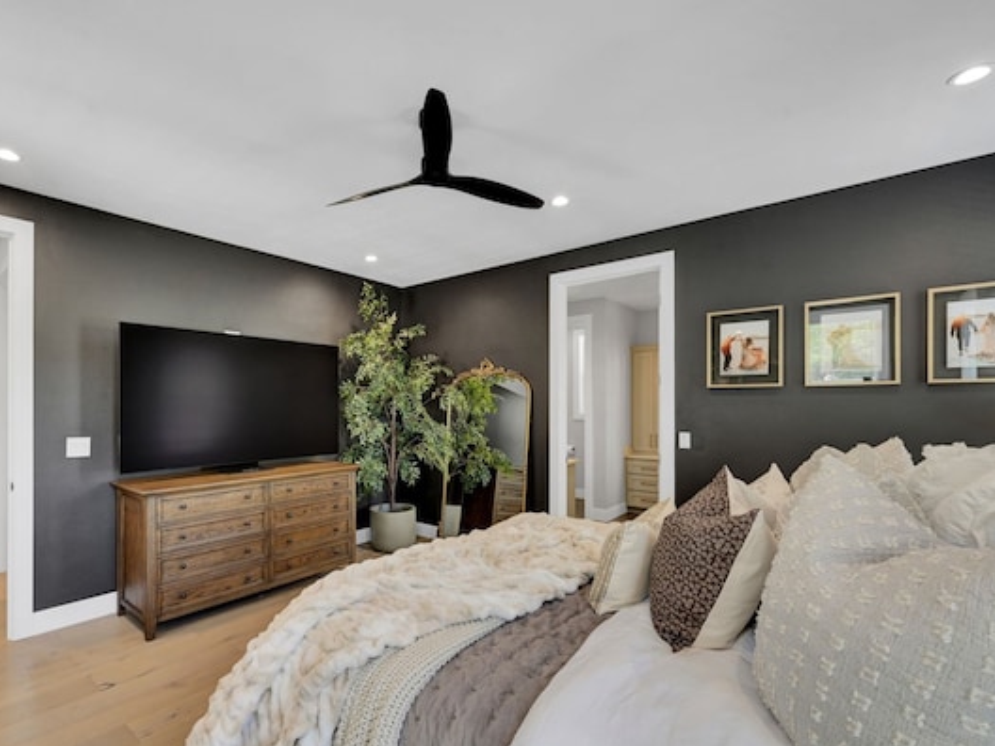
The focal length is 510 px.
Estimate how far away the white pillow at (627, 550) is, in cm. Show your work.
Endpoints: (671, 500), (597, 614)
Physical size ≈ 43.5 cm
Apparent size = √((671 − 597)² + (614 − 500)²) = 136 px
Distance = focal length × physical size / apparent size = 510 × 43.5 / 136 = 163.1 cm
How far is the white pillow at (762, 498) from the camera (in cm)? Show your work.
Endpoints: (775, 464), (776, 542)
Physical size ≈ 24.9 cm
Apparent size = √((776 − 775)² + (542 − 464)²) = 78 px
Distance = focal length × physical size / apparent size = 510 × 24.9 / 78 = 162.8 cm
